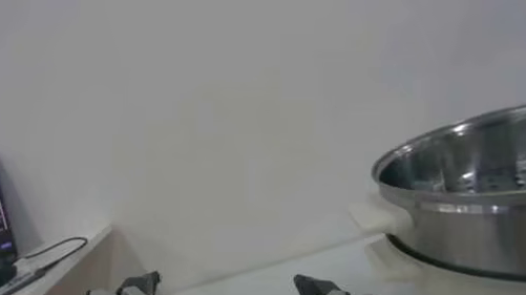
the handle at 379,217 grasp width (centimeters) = 4.3
